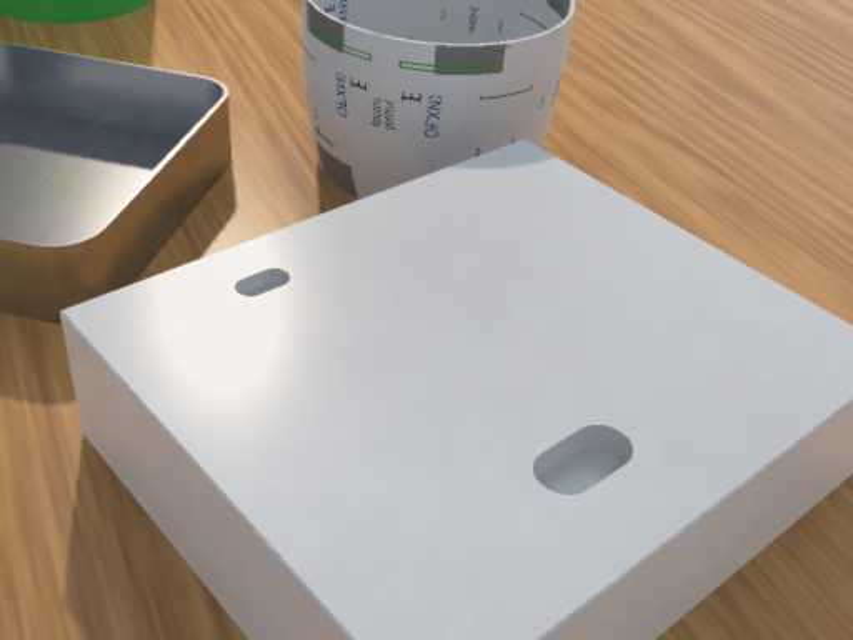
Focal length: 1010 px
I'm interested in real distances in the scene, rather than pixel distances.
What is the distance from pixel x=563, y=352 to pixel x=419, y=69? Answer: 5 inches.
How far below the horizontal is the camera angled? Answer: 38°.
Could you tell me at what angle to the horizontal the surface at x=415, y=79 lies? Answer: 89°.
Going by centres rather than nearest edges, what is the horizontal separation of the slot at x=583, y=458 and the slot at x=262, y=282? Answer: 4 inches.
